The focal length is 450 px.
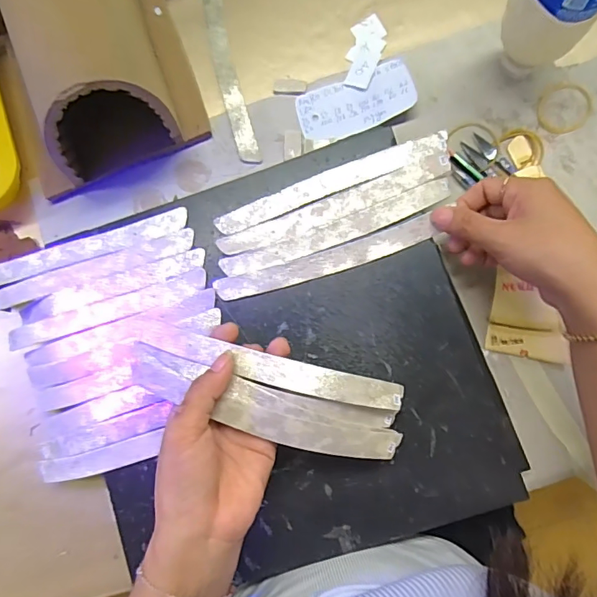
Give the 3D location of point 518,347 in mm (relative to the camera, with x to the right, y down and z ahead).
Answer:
(183, 42, 388)

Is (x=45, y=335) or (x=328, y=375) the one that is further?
(x=45, y=335)

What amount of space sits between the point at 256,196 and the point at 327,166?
6.2cm

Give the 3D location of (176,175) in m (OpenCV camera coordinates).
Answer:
(-0.115, -0.115, 0.423)

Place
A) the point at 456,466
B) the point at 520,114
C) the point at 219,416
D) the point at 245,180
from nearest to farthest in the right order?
the point at 219,416
the point at 456,466
the point at 245,180
the point at 520,114

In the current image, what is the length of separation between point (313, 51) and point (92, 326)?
319 millimetres

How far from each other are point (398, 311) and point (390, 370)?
4.5 cm

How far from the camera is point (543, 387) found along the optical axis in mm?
385

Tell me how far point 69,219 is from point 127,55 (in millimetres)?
161

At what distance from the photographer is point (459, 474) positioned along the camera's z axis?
337mm

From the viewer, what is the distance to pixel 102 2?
31.1 centimetres

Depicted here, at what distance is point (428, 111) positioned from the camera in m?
0.419

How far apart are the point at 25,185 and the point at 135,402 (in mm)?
244

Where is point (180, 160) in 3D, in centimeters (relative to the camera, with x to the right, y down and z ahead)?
(-11.1, -12.9, 42.3)

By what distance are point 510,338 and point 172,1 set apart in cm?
44.0

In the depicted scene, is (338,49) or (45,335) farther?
(338,49)

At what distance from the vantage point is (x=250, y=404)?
0.947 ft

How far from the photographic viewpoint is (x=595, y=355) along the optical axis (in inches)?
12.18

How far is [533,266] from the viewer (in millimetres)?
301

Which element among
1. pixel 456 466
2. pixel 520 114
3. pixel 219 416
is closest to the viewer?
pixel 219 416

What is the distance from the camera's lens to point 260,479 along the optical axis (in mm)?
283

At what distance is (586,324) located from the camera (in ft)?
0.966

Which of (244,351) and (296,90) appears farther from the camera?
(296,90)
